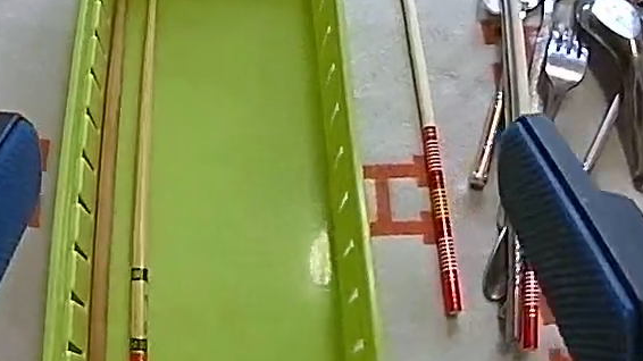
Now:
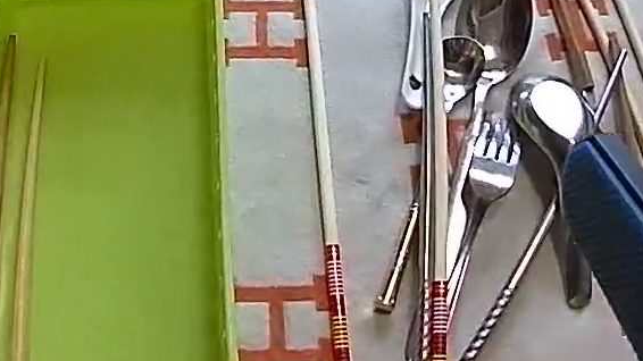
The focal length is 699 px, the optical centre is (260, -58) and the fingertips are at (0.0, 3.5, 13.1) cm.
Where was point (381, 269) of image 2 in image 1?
[473, 150]
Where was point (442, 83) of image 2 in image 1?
out of view
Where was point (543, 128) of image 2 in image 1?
[607, 32]
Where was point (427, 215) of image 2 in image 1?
[511, 103]
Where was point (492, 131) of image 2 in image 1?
[560, 36]
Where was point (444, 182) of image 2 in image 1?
[524, 76]
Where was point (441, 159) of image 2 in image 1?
[520, 57]
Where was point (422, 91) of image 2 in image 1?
[499, 0]
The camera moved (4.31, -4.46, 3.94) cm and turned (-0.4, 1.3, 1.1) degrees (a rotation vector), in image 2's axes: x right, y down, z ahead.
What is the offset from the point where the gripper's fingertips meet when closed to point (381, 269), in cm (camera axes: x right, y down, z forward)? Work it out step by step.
In image 1: (473, 150)
Lens distortion: too large to triangulate
Estimated depth ≈ 27.1 cm
Right of the camera ≈ 5.1 cm
Down from the camera ≈ 13.9 cm
From the fingertips = (right, down, depth) - fingertips = (5.1, 13.9, 27.1) - (0.0, 3.5, 13.1) = (5.1, 10.4, 14.0) cm
Between the fingers? no
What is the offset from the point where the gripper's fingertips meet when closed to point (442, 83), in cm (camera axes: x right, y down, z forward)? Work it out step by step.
In image 1: out of view, so can't triangulate
Estimated depth ≈ 32.2 cm
Right of the camera ≈ 8.7 cm
Down from the camera ≈ 6.7 cm
From the fingertips = (right, down, depth) - fingertips = (8.7, 6.7, 32.2) - (0.0, 3.5, 13.1) = (8.7, 3.2, 19.1) cm
Between the fingers? no
